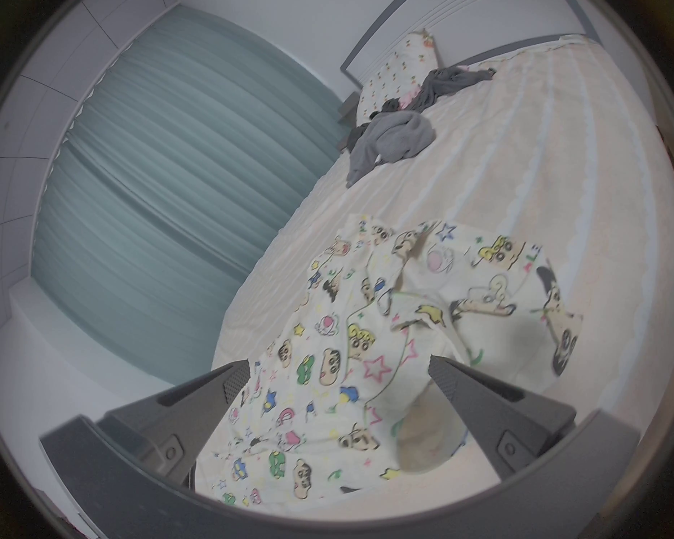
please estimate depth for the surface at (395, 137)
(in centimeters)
37.2 cm

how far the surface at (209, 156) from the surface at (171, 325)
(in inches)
59.9 in

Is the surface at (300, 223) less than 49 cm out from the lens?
no

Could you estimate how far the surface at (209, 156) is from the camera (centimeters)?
109.3 cm

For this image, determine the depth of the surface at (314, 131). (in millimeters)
1350 mm

